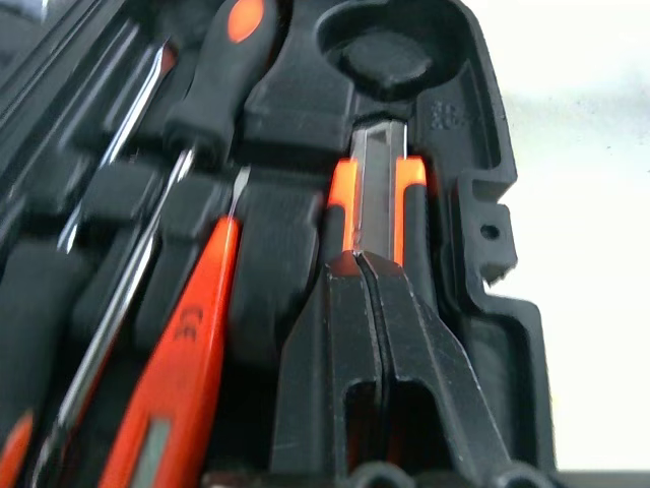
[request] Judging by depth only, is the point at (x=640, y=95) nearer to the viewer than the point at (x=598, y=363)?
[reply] no
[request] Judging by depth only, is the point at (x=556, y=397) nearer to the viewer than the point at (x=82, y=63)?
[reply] yes
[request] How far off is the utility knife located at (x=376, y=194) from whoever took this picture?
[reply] The distance between the lens and the utility knife located at (x=376, y=194) is 11.3 centimeters.
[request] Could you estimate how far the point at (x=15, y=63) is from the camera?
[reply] The distance from the camera to the point at (x=15, y=63) is 12.1 centimeters.
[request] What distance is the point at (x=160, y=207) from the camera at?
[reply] The distance from the camera to the point at (x=160, y=207) comes out to 10.6 centimeters.
